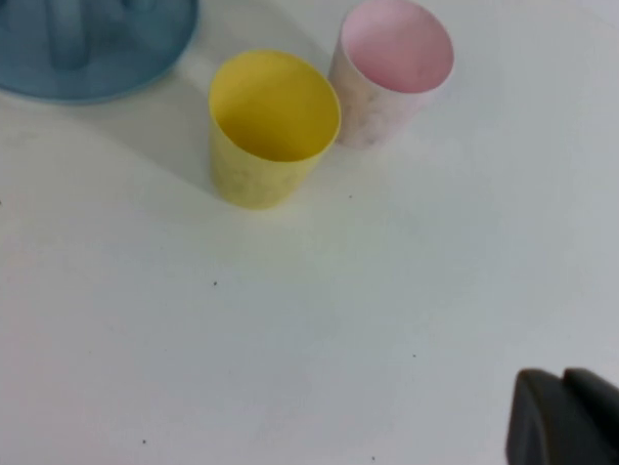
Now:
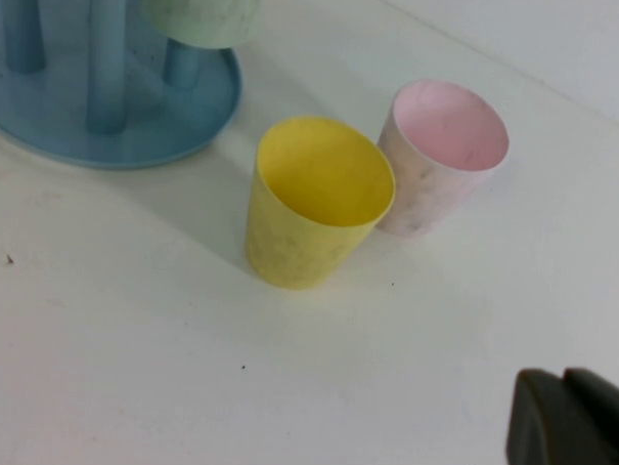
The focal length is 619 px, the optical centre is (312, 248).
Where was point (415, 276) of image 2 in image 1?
[373, 188]
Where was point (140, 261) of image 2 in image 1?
[115, 193]
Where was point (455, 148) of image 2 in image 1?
[408, 61]
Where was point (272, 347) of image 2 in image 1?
[240, 264]
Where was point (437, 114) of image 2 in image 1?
[389, 29]
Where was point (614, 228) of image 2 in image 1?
[569, 125]
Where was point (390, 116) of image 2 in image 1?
[338, 41]
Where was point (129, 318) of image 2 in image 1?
[110, 246]
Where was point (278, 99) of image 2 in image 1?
[238, 15]
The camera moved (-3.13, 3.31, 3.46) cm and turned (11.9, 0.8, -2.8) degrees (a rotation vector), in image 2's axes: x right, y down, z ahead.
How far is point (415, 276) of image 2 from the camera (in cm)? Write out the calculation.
Match in image 1: (373, 188)
Lens distortion: small
Without the rotation = (373, 188) rotated by (-11.9, -0.8, 2.8) degrees = (364, 320)
Parallax in x = 364 − 415 = -51 px
Pixels from centre = 364 − 312 = 52 px
Depth = (focal length × move right − pixels from centre × move ahead) ÷ parallax = (619 × (-3.13) − 52 × 3.46) ÷ (-51) = (-1937.47 − 179.92) ÷ (-51) = -2117.39 ÷ (-51) = 41.5 cm
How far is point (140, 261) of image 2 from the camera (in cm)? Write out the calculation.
Match in image 1: (115, 193)
Lens distortion: small
Without the rotation = (115, 193) rotated by (-11.9, -0.8, 2.8) degrees = (105, 312)
Parallax in y = 312 − 261 = 51 px
Pixels from centre = 312 − 248 = 64 px
Depth = (focal length × move down − pixels from centre × move ahead) ÷ parallax = (619 × 3.31 − 64 × 3.46) ÷ 51 = (2048.89 − 221.44) ÷ 51 = 1827.45 ÷ 51 = 35.8 cm
